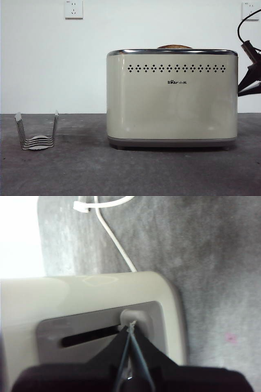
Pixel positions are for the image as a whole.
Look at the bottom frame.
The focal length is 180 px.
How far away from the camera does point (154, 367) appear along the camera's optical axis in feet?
0.234

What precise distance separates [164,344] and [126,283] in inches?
2.73

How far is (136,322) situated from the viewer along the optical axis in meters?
0.149

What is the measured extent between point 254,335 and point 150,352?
0.370 ft

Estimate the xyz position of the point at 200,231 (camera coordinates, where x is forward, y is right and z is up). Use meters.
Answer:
(0.187, 0.067, 0.063)

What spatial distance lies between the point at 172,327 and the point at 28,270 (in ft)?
3.597

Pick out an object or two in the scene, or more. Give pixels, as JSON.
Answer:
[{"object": "white power cable", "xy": [116, 242]}]

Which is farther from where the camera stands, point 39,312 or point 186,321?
point 186,321

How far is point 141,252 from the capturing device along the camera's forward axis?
0.270 meters

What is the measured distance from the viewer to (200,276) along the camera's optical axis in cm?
19.1

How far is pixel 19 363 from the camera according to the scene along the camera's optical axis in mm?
113

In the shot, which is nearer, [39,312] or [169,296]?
[39,312]

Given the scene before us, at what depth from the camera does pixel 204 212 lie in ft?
0.595

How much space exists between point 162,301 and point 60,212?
0.559 m

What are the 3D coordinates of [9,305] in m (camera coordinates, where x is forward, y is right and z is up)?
(0.117, -0.079, -0.008)

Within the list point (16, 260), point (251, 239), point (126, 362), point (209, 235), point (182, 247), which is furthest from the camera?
point (16, 260)

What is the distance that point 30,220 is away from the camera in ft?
3.179

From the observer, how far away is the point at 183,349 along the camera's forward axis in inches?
7.63
